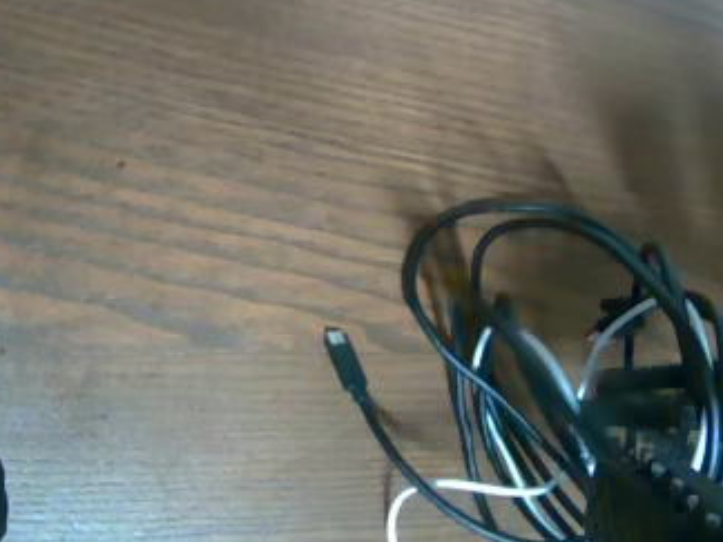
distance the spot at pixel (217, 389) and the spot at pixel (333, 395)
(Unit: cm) 5.2 cm
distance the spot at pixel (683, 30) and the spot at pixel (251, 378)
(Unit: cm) 32.7 cm
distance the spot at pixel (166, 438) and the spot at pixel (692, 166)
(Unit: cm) 32.9 cm
